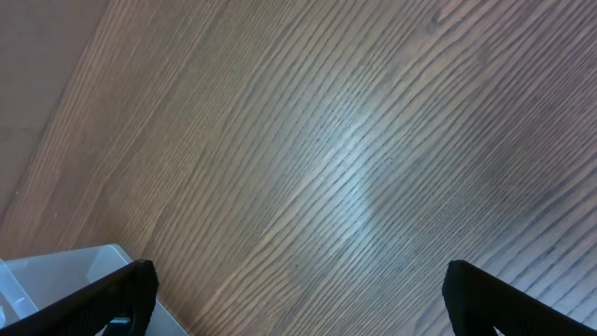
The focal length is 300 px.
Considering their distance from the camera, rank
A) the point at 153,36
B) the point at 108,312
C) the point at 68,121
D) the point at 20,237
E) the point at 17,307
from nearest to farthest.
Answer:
the point at 108,312
the point at 17,307
the point at 153,36
the point at 68,121
the point at 20,237

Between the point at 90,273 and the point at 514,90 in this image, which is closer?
the point at 514,90

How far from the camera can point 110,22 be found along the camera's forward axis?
41.1cm

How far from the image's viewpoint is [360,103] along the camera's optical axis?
29.3cm

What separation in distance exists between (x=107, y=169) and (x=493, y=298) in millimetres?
463

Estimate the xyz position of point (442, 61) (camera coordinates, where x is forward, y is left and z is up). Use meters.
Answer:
(0.266, -0.130, 0.093)

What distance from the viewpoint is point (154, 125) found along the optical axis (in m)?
0.39

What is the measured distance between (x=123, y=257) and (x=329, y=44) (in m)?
0.37

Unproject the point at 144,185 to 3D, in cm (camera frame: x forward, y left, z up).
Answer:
(39.3, 19.8, -2.4)

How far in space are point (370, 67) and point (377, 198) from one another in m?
0.12

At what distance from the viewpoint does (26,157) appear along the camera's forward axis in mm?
474

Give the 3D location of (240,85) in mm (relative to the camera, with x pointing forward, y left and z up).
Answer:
(339, 62, 91)

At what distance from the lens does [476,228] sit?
259mm

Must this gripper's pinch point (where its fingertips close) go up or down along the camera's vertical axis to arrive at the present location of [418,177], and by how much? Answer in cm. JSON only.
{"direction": "up", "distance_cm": 2.5}

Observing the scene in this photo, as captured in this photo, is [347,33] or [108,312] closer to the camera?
[108,312]

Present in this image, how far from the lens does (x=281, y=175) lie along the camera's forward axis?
323 mm

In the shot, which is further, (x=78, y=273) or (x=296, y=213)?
(x=78, y=273)

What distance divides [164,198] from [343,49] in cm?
27.6

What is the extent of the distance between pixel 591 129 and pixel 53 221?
65.1cm

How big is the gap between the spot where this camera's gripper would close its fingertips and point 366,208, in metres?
0.21

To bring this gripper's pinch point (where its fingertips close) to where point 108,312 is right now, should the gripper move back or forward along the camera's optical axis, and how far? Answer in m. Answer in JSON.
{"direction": "back", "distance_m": 0.021}

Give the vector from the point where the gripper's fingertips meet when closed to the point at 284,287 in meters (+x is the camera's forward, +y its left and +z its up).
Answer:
(0.229, 0.011, -0.095)

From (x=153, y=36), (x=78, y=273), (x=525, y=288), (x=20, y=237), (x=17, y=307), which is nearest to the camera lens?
(x=525, y=288)

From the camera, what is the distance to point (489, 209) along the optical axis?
0.837ft

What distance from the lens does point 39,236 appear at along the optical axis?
473 millimetres

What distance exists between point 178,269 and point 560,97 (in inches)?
16.60

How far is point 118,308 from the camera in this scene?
0.08m
